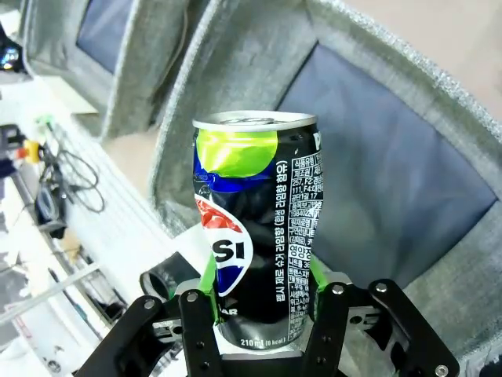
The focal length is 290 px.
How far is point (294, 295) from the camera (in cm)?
11.3
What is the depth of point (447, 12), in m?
0.164
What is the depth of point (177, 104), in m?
0.191
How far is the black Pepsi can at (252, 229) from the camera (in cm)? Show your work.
True size ≈ 4.1 cm
Edges: (204, 230), (314, 229)
Size in pixels = sqrt((314 - 204)^2 + (230 - 229)^2) = 110 px
Distance = focal length * true size / size in pixels = 290 * 4.1 / 110 = 10.8 cm
